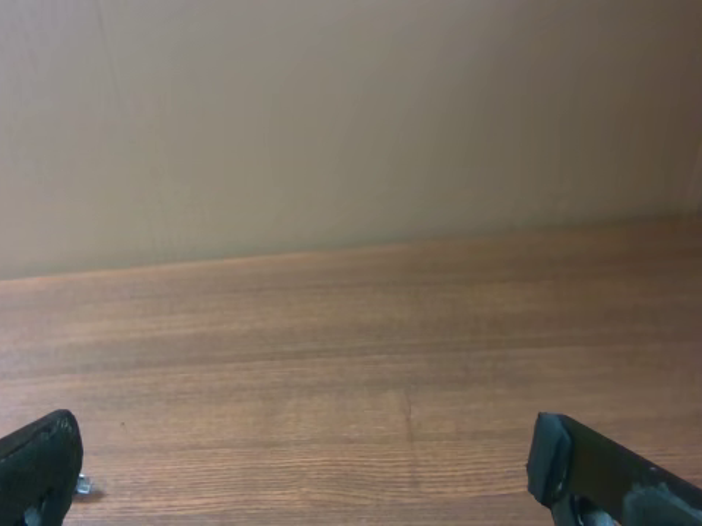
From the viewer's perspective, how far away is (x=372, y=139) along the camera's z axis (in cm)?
58.3

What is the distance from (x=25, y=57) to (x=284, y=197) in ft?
1.112

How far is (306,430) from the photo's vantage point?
0.342 metres

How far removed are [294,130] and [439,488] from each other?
42.5 cm

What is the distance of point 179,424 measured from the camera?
353 millimetres

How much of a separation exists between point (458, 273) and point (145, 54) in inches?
17.05

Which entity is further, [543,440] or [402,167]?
[402,167]

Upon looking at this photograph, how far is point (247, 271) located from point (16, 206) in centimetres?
32.2

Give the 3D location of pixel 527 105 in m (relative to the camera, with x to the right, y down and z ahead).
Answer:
(0.208, -0.187, 0.580)

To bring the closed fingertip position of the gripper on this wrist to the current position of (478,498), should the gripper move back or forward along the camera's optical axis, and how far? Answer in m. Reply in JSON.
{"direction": "forward", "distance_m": 0.193}

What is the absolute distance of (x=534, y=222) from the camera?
647mm

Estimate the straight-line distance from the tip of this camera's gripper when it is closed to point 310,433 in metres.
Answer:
0.261

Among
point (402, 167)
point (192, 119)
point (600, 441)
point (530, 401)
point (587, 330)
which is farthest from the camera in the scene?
point (402, 167)

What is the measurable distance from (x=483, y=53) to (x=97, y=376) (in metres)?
0.529

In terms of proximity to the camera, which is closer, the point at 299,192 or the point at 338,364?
the point at 338,364

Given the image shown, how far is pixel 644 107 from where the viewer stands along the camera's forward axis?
0.590 meters

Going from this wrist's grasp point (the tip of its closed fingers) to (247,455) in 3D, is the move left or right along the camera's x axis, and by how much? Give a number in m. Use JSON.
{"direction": "left", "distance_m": 0.064}

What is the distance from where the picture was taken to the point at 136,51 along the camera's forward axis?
51.8cm

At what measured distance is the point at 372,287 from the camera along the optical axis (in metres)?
0.527

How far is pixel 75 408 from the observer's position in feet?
1.231

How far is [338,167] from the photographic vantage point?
596 mm

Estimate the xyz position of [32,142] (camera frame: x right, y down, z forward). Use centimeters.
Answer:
(-39.3, -14.9, 55.2)

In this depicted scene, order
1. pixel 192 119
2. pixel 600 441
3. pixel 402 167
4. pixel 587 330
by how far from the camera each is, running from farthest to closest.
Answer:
pixel 402 167
pixel 192 119
pixel 587 330
pixel 600 441

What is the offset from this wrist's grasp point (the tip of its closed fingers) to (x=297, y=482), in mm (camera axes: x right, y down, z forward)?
(-27, 107, 208)

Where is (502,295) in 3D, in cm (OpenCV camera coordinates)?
(15.2, 3.3, 49.4)

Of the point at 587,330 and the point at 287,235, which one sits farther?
the point at 287,235

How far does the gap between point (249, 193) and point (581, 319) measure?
0.398 m
